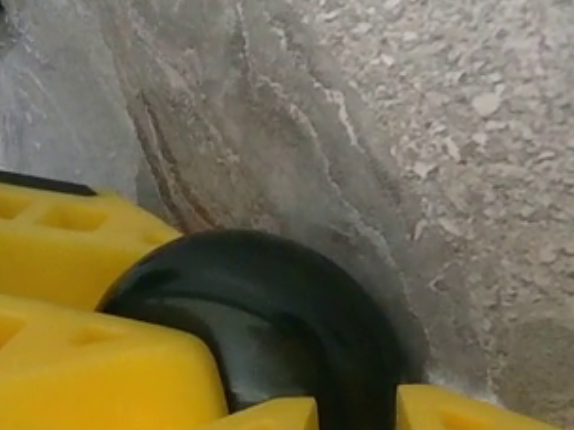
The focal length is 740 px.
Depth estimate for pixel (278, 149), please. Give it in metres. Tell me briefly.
In this image, the depth of pixel (278, 149) is roughly 0.115 metres.
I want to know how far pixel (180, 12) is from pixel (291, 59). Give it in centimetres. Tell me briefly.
The distance separating pixel (180, 12) and pixel (291, 59) is roughly 2.7 centimetres.
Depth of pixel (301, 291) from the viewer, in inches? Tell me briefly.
The camera sees pixel (301, 291) at a depth of 3.9 inches.
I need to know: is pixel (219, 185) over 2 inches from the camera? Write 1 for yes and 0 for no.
1
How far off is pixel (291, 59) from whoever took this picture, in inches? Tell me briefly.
The camera sees pixel (291, 59) at a depth of 4.2 inches.
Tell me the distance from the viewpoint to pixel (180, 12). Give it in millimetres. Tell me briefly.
Pixel (180, 12) has a depth from the camera of 123 millimetres.
